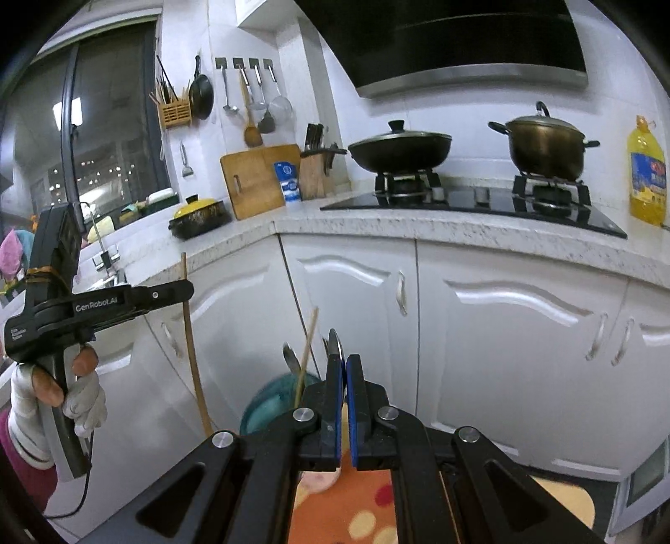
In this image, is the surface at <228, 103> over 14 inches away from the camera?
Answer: yep
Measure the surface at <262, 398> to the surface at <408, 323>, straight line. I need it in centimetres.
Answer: Close to 41.3 centimetres.
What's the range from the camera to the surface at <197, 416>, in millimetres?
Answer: It's 666 millimetres away.
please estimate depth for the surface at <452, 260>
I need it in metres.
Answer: I'd estimate 0.462 metres.
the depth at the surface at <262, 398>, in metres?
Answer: Looks like 0.309 metres.
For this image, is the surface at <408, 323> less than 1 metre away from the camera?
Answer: yep
